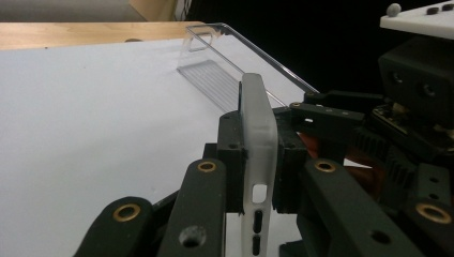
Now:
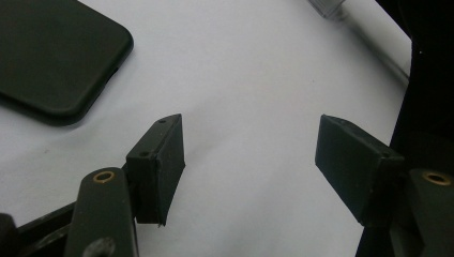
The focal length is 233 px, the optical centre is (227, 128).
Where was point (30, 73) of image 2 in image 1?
out of view
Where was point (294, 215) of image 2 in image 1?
out of view
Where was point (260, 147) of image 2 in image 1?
out of view
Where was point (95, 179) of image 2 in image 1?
on the gripper
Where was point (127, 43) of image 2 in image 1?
out of view
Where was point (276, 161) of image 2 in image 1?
out of view
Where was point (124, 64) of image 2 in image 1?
out of view
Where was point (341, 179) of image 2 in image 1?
on the gripper
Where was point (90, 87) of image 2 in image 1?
out of view
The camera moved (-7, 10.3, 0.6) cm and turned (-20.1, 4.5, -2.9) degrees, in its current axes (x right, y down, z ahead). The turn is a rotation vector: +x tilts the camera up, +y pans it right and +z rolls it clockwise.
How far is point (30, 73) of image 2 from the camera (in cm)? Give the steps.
Same point in image 1: out of view, so can't triangulate
Estimated depth ≈ 11.5 cm
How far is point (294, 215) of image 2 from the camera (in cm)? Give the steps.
Same point in image 1: out of view, so can't triangulate
Estimated depth ≈ 16.6 cm
